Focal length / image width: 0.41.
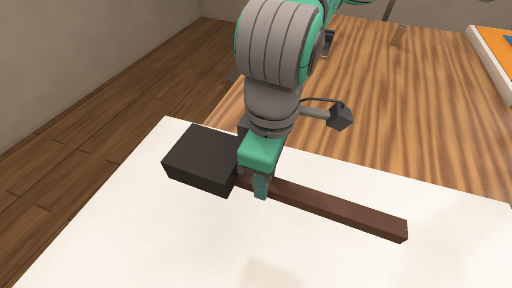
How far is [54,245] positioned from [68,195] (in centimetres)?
116.0

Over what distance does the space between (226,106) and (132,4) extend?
2.266 metres

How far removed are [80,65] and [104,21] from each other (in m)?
0.494

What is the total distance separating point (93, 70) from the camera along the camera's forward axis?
7.126ft

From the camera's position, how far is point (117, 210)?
0.644 m

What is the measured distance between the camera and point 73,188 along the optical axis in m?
1.513

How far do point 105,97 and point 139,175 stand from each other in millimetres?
1888

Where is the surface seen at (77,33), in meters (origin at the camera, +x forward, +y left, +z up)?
(1.948, 1.575, 0.975)

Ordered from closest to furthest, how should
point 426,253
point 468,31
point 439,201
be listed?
point 426,253 < point 439,201 < point 468,31

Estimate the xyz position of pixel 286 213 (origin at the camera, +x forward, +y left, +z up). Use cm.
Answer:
(64.8, -9.0, -20.4)

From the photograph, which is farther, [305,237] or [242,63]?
[305,237]

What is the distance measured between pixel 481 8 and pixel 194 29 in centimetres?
340.7

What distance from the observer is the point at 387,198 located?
2.250 ft

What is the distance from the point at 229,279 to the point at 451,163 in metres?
0.845

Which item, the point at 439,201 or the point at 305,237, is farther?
the point at 439,201

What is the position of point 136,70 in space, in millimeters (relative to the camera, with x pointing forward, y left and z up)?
(2481, 1343, 826)

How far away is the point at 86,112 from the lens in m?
2.014

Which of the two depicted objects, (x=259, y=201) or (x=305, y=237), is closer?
(x=305, y=237)

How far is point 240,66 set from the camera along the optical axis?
0.702 ft

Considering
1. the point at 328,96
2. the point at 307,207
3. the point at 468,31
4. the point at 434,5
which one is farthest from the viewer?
the point at 434,5

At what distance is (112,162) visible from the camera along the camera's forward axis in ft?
5.445

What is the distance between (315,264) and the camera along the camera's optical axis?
562mm

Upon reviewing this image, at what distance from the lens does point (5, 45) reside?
154.6 cm
